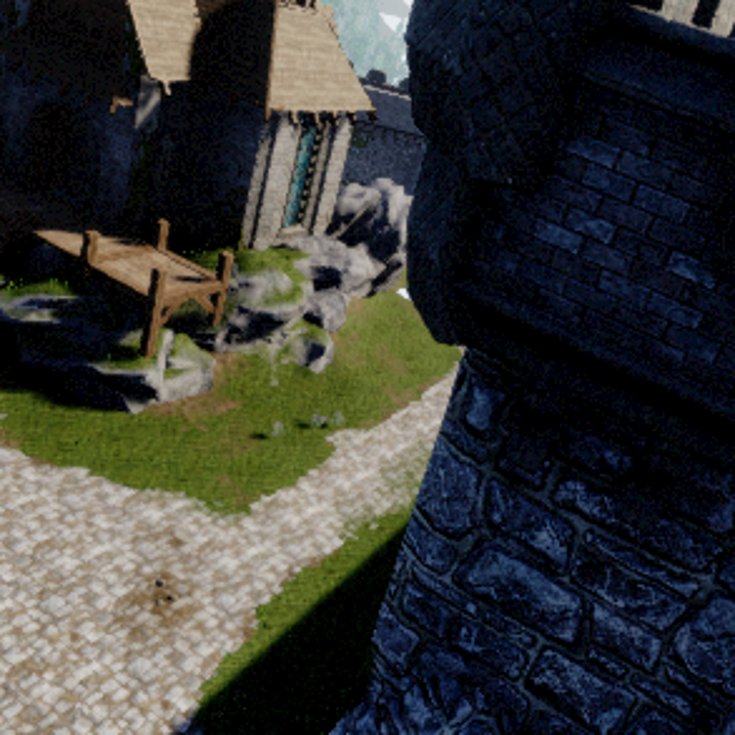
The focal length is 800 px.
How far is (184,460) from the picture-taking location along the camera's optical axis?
88.0ft

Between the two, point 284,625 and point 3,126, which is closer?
point 284,625

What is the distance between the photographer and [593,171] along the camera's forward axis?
5.06 m

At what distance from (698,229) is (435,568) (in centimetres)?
395

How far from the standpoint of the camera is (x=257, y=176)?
102 ft

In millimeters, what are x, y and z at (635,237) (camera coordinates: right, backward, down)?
(1776, -5019, -864)

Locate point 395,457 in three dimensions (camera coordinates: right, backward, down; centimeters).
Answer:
(122, -2970, 322)

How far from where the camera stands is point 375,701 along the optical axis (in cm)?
817

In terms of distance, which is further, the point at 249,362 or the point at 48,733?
the point at 249,362

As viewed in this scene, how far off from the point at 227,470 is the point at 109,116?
13217 mm

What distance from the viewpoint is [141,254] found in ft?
99.1

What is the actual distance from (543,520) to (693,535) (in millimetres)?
1235

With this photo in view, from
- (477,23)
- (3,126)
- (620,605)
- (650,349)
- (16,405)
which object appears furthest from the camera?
(3,126)

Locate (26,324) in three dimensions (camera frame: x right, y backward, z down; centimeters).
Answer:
(-1039, -2749, -145)

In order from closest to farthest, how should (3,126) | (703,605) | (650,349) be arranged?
(650,349)
(703,605)
(3,126)

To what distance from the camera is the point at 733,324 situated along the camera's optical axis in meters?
4.83

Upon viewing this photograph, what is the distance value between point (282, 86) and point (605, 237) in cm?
2676

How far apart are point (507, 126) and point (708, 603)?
3.92 m

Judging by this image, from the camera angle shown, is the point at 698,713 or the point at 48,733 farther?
the point at 48,733

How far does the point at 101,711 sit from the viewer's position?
1870cm

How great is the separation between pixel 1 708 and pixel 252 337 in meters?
15.7

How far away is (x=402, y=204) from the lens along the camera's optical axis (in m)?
38.0

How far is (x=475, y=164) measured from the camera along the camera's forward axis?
5102 mm
